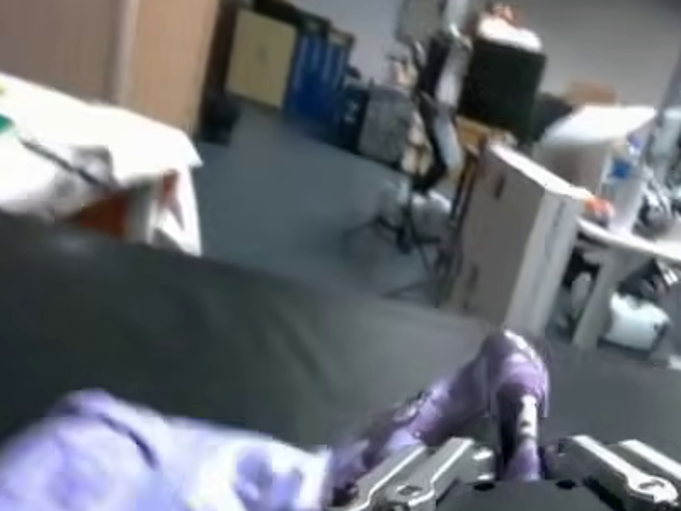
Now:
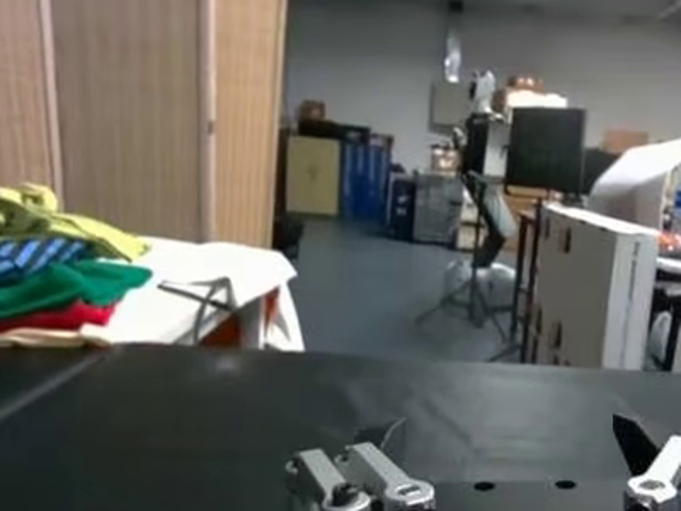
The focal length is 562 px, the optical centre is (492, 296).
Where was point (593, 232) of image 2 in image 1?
[524, 183]
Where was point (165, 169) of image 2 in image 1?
[75, 10]
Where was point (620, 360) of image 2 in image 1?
[526, 314]
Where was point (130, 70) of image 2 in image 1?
out of view
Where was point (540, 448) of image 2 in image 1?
[388, 395]
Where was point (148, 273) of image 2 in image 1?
[7, 122]
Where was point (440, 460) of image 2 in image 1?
[277, 391]
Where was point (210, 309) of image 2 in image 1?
[78, 180]
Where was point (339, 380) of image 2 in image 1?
[198, 288]
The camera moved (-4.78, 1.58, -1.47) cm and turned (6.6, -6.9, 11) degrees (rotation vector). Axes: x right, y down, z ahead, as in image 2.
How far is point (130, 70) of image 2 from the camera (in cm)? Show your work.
In image 1: out of view, so can't triangulate
Depth by eye: about 185.4 cm
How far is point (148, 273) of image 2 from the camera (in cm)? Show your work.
In image 1: (7, 122)
Lens distortion: small
With the camera's turn undone = (7, 122) rotated by (-6.6, 6.9, -11) degrees = (106, 281)
Shift in x = 106 - 148 = -42 px
Pixels from centre = 106 - 492 = -386 px
Depth = (focal length * move right - pixels from centre * move ahead) / shift = (562 * (-4.78) - (-386) * (-1.47)) / (-42) = (-2686.36 - 567.42) / (-42) = -3253.78 / (-42) = 77.5 cm
